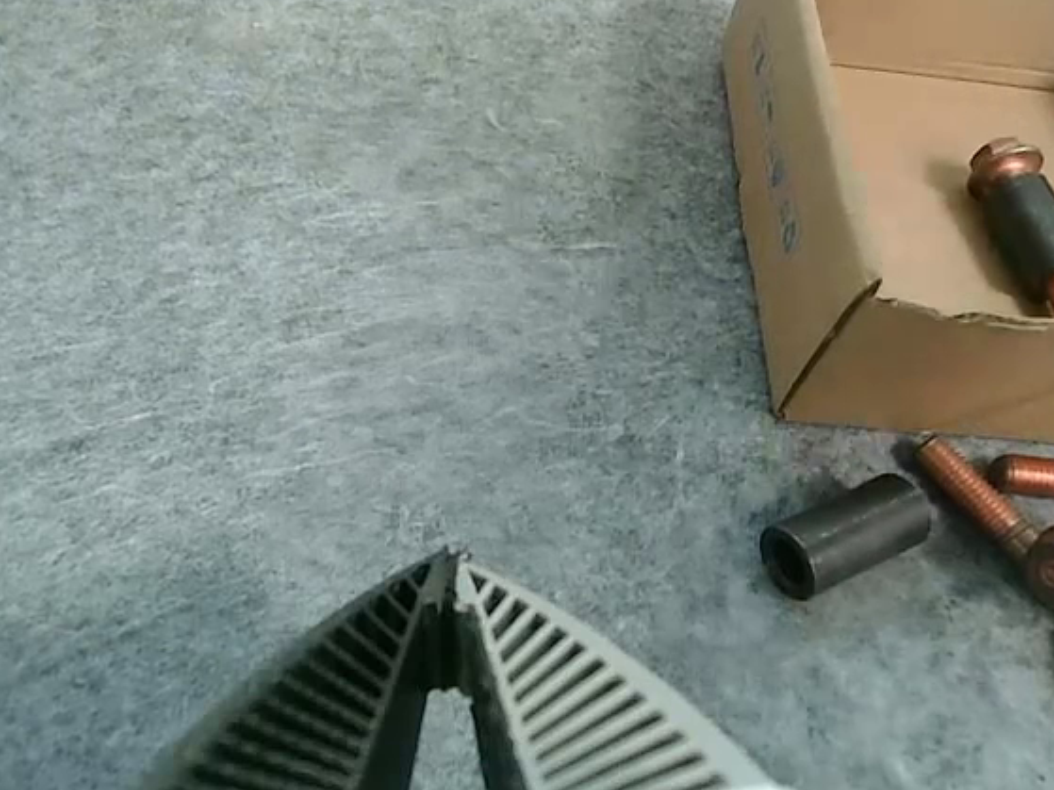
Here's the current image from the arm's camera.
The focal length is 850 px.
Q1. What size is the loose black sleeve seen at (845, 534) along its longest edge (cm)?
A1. 3.9

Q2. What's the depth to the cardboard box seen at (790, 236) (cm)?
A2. 21.5

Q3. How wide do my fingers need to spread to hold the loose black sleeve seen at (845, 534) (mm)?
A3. 17

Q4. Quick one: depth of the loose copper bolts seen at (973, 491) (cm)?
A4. 20.3

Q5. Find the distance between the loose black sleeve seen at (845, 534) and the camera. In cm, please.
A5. 18.5

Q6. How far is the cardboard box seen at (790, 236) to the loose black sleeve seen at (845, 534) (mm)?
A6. 78

